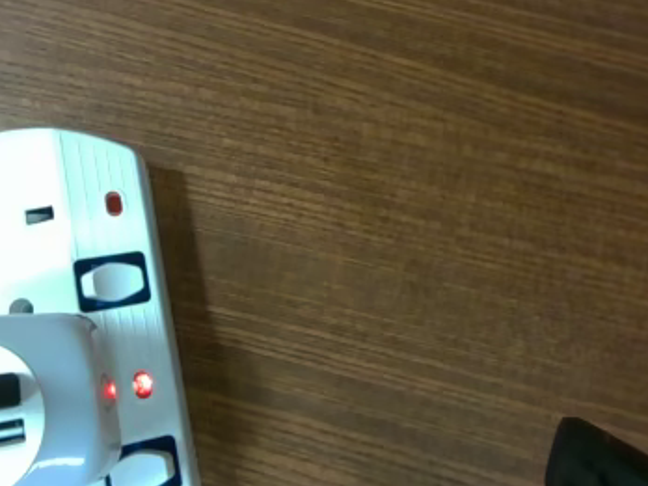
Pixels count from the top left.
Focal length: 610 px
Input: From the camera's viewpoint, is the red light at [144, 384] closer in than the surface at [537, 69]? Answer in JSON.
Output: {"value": true}
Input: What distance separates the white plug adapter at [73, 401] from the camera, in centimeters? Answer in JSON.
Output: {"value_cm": 13.8}
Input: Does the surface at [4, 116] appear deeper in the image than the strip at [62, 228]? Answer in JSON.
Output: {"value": true}
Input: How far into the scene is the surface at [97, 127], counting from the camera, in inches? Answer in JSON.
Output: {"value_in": 7.8}
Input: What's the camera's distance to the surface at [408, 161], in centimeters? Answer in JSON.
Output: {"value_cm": 20.4}
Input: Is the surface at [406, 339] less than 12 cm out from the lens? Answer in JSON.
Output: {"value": false}
